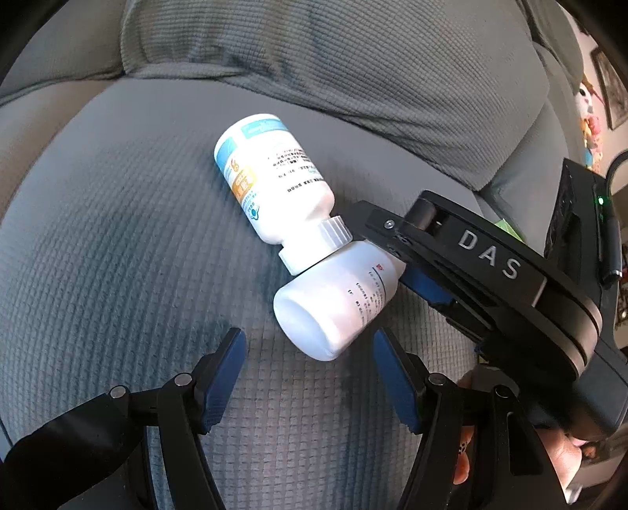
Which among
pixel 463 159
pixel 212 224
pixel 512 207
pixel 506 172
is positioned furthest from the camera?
pixel 512 207

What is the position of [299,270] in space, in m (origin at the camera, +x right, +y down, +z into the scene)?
(-0.007, 0.002, 0.130)

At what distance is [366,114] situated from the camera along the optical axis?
25.5cm

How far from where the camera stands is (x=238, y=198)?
139mm

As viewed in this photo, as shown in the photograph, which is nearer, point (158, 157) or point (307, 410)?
point (307, 410)

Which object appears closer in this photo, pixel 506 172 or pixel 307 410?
pixel 307 410

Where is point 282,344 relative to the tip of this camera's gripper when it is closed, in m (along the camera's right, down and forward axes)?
(-0.016, 0.009, 0.002)

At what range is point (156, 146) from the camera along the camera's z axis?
14.8 centimetres

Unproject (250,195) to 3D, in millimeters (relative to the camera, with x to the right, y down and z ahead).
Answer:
(-34, -40, 128)

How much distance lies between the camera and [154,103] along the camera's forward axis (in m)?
0.165

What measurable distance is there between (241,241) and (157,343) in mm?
80

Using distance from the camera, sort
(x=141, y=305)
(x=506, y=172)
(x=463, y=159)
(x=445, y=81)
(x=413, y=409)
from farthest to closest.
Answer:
(x=506, y=172) → (x=463, y=159) → (x=445, y=81) → (x=141, y=305) → (x=413, y=409)

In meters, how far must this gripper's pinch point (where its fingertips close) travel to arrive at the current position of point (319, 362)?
0.024

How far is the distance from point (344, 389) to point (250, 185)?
13.4 centimetres

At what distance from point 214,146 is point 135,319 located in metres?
0.146

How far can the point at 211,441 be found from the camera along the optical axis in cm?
9.3

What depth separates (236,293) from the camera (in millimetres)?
133

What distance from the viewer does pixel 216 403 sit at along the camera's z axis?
0.072 metres

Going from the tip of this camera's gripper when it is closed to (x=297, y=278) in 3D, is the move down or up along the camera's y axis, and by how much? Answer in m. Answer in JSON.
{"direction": "up", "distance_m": 0.029}

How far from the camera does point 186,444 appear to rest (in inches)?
1.75

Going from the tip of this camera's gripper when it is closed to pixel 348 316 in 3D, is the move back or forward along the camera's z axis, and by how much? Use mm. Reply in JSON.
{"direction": "back", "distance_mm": 24}

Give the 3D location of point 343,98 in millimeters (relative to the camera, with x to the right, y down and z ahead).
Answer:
(38, -206, 239)

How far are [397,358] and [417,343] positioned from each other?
0.103 m

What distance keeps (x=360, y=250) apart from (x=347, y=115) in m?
0.234

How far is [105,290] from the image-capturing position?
0.324 feet

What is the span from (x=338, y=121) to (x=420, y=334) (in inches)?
10.33
